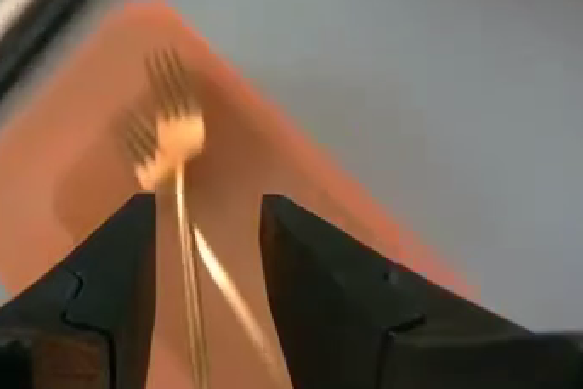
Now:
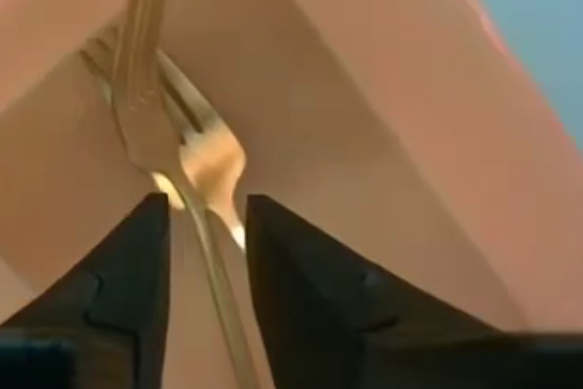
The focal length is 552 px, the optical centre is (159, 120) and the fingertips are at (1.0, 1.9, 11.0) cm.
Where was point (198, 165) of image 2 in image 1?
[180, 148]
